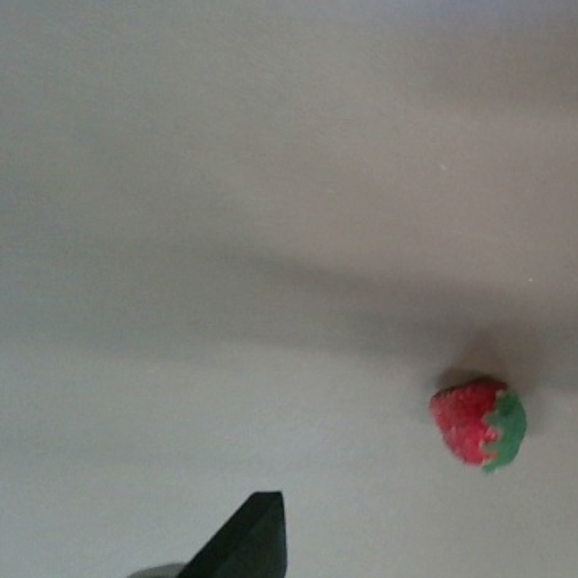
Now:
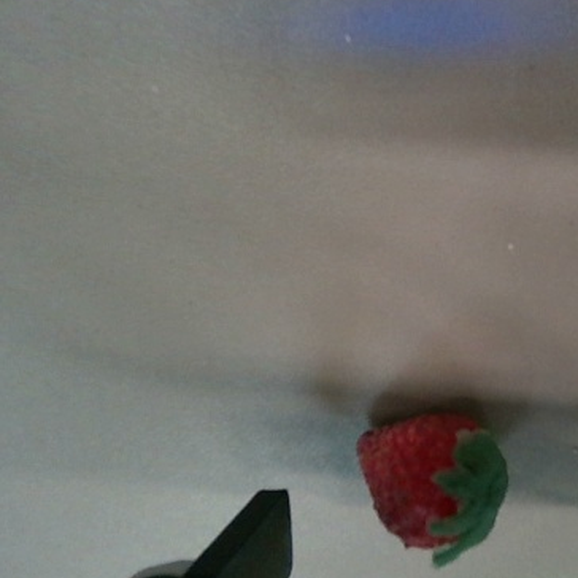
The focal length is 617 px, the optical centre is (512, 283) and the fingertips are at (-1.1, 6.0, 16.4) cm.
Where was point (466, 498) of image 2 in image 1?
[502, 430]
